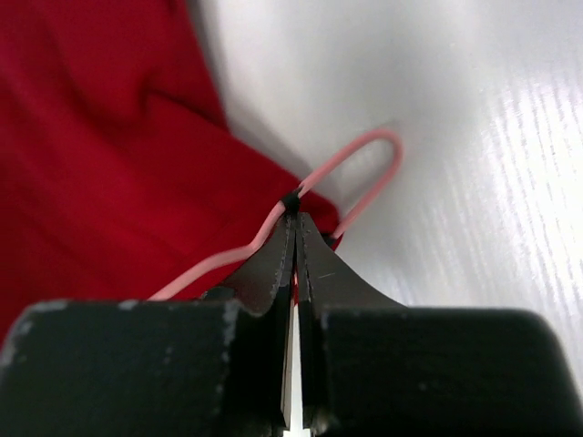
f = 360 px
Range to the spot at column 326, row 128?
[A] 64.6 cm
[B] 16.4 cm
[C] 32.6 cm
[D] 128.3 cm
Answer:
B
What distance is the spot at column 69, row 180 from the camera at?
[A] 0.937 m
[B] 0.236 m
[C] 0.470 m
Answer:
B
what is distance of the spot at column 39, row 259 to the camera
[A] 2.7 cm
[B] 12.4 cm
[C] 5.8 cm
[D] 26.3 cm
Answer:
D
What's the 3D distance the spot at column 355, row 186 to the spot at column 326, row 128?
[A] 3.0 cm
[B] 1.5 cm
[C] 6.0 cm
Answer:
A
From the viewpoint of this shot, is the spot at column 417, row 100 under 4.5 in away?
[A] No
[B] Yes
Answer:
A
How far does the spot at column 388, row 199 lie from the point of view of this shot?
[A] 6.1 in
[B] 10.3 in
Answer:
A
